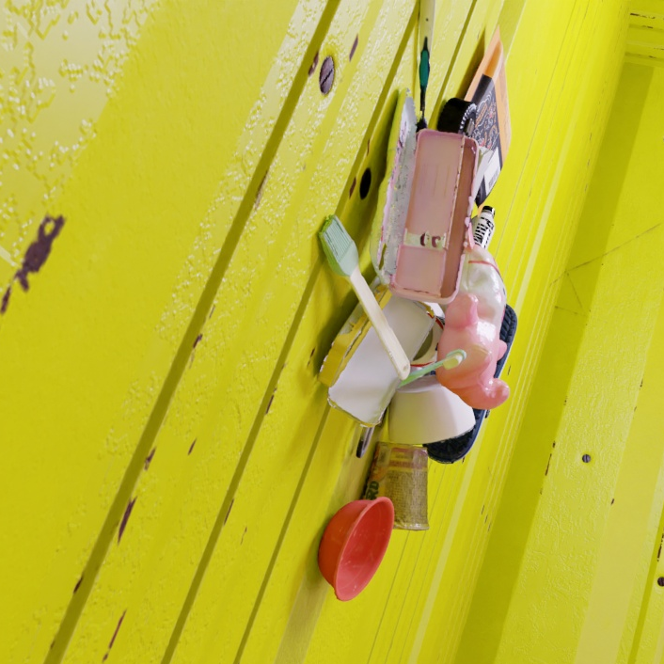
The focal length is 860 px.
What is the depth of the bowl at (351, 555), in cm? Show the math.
Edge pixels: (388, 498), (337, 599)
Actual size parallel to the image plane ≈ 13.4 cm
Apparent size = sqrt((388 - 337)^2 + (599 - 498)^2) = 113 px
Distance = focal length * actual size / apparent size = 860 * 13.4 / 113 = 102.0 cm
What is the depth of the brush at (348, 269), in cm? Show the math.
Edge pixels: (325, 220), (404, 379)
Actual size parallel to the image plane ≈ 17.4 cm
Apparent size = sqrt((404 - 325)^2 + (379 - 220)^2) = 178 px
Distance = focal length * actual size / apparent size = 860 * 17.4 / 178 = 84.1 cm
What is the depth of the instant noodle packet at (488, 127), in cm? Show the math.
Edge pixels: (497, 29), (477, 205)
Actual size parallel to the image plane ≈ 25.3 cm
Apparent size = sqrt((497 - 477)^2 + (205 - 29)^2) = 177 px
Distance = focal length * actual size / apparent size = 860 * 25.3 / 177 = 122.9 cm
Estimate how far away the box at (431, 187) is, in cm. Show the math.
Edge pixels: (440, 130), (408, 299)
Actual size parallel to the image plane ≈ 17.7 cm
Apparent size = sqrt((440 - 408)^2 + (299 - 130)^2) = 172 px
Distance = focal length * actual size / apparent size = 860 * 17.7 / 172 = 88.5 cm
